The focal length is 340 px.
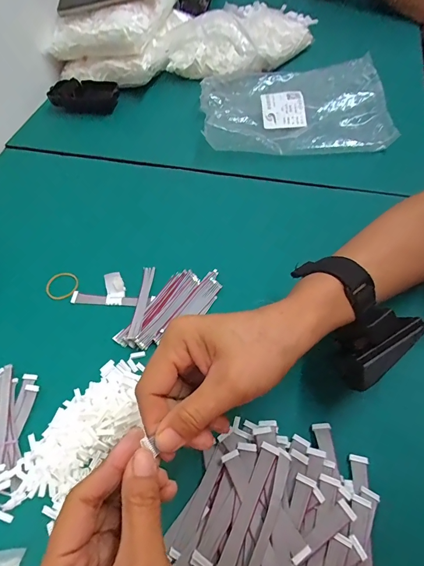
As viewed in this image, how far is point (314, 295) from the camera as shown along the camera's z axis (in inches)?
9.16

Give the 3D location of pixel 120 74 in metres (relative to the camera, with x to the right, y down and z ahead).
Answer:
(-0.147, -0.335, 0.543)

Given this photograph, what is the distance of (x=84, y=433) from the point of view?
271 millimetres

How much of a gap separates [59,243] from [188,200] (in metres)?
0.190

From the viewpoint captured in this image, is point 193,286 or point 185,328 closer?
point 185,328

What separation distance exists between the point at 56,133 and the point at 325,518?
588 millimetres

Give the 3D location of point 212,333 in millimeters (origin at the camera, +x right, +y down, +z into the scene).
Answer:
(0, 30, 204)

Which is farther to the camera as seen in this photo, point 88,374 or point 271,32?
point 271,32

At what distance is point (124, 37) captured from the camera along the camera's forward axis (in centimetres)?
51.8

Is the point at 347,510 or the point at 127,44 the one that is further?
the point at 127,44

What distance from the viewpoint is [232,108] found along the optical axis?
48.8 centimetres

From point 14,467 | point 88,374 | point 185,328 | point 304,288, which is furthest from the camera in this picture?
point 88,374

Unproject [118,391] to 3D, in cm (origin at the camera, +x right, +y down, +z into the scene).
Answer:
(-8.1, 9.4, 29.3)

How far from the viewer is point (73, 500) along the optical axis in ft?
0.565

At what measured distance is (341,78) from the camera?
50.7 cm

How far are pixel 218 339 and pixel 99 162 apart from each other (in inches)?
14.49

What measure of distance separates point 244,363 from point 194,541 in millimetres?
139

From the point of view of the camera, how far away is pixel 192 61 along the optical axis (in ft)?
1.825

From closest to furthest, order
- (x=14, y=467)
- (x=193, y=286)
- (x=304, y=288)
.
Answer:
(x=304, y=288), (x=14, y=467), (x=193, y=286)

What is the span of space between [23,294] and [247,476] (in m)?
0.378

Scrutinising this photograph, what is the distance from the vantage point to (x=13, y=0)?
1.925ft

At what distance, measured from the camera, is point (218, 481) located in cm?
25.0

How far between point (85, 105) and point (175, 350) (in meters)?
0.490
